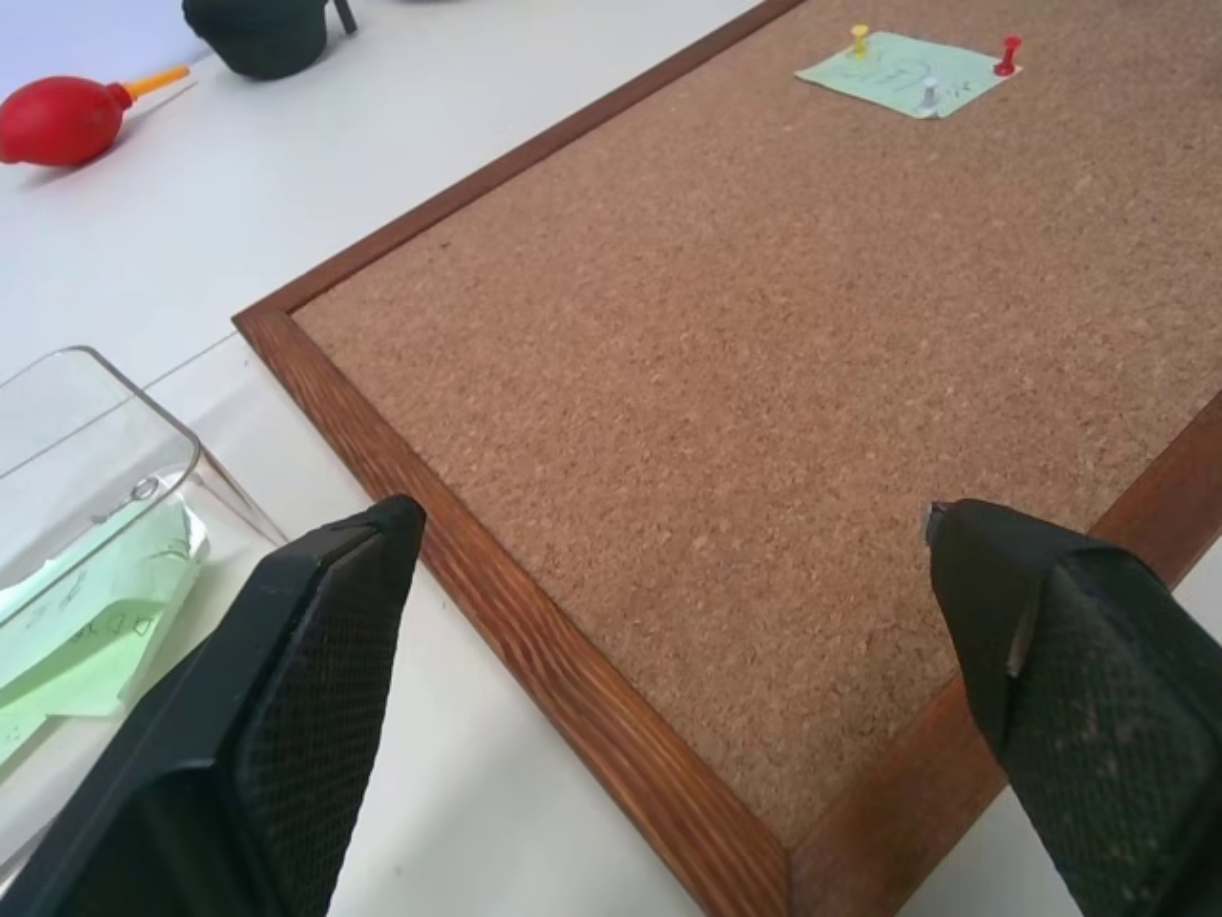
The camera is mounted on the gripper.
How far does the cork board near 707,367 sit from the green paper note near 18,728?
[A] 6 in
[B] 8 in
[B]
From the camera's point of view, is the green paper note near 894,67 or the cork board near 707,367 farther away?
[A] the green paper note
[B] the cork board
[A]
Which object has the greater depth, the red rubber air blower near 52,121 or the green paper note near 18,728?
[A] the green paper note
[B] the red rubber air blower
[B]
